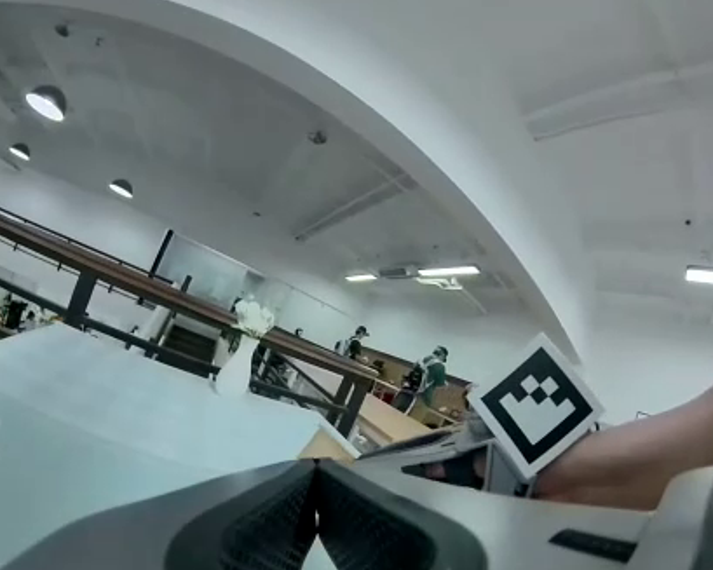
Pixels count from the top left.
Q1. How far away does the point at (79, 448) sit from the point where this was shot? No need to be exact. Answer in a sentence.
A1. The image puts the point at (79, 448) at a depth of 19 centimeters.

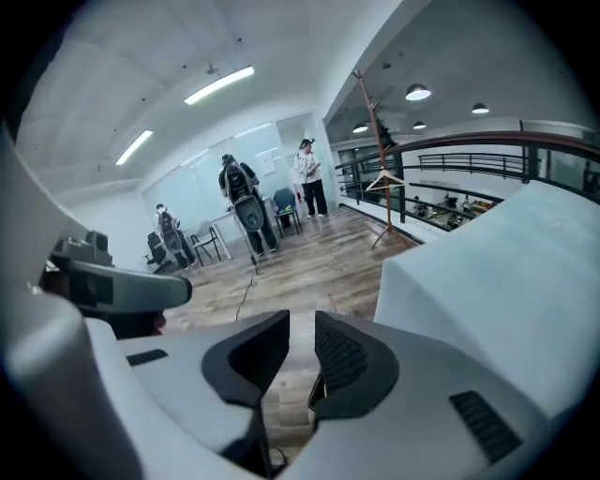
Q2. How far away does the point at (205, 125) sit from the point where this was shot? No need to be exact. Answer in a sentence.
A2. The image puts the point at (205, 125) at a depth of 236 centimeters.

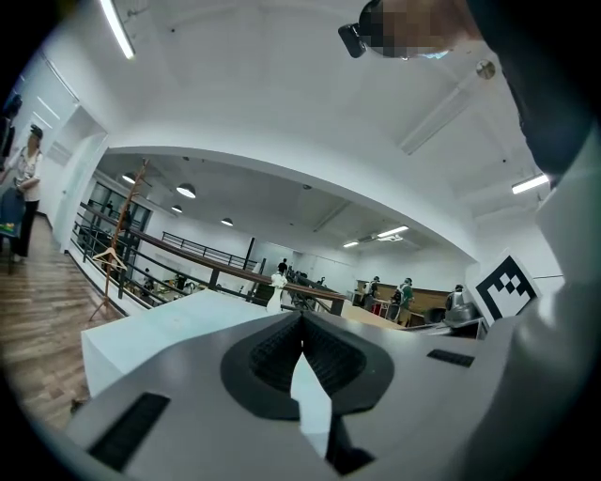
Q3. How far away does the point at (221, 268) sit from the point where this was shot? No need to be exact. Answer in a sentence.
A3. The image puts the point at (221, 268) at a depth of 121 centimeters.

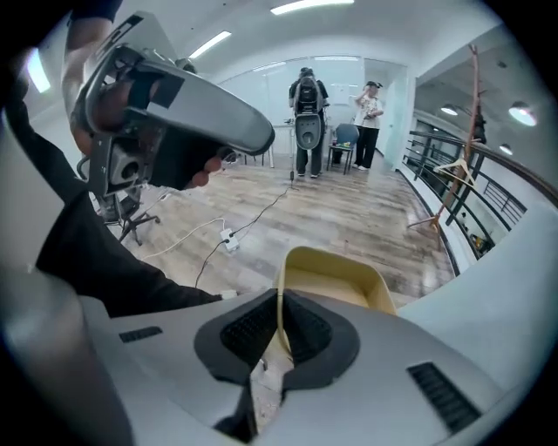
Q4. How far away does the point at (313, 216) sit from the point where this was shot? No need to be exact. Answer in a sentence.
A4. The image puts the point at (313, 216) at a depth of 118 centimeters.

